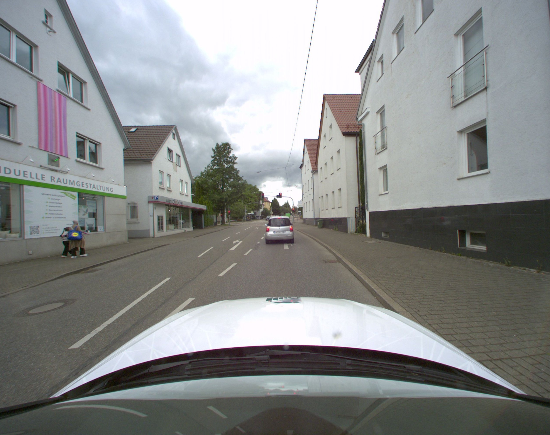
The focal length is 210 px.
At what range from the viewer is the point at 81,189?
11.5 meters

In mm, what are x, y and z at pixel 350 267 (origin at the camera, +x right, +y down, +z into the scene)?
(2122, 1371, 5855)

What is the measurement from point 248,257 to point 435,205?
694 cm

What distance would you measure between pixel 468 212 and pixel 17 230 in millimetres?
16373

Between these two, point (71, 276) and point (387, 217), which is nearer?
point (71, 276)

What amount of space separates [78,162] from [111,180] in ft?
5.68

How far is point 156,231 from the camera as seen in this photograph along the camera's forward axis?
1890 centimetres

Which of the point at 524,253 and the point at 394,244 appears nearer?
the point at 524,253

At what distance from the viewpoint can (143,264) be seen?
785cm

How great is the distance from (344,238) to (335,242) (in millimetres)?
1862

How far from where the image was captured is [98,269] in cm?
754

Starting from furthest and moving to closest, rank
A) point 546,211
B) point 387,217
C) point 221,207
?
point 221,207, point 387,217, point 546,211

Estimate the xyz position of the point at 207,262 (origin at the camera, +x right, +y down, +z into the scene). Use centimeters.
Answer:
(-239, 156, 752)

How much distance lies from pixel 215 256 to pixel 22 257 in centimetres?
763

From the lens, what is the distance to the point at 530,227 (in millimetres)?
4535

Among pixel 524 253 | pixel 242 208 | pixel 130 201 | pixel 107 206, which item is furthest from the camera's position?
pixel 242 208

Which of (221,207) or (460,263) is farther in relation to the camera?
(221,207)

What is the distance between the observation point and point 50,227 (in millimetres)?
9864

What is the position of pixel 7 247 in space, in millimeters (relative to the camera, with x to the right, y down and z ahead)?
(-10009, 1093, 8197)

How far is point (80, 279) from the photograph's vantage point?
242 inches

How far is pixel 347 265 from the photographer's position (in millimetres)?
6213

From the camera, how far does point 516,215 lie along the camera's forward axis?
4787mm

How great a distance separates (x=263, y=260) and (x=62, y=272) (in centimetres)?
638
